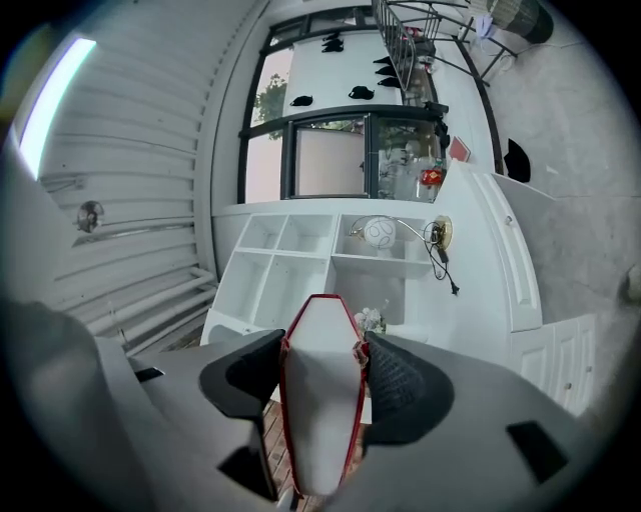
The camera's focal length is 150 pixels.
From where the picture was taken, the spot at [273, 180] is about 167 cm away.
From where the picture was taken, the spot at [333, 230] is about 84 cm away.
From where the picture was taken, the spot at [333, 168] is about 156 cm away.
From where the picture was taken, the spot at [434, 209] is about 66 cm away.
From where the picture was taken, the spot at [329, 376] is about 8 cm away.
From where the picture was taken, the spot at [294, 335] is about 10 cm away.
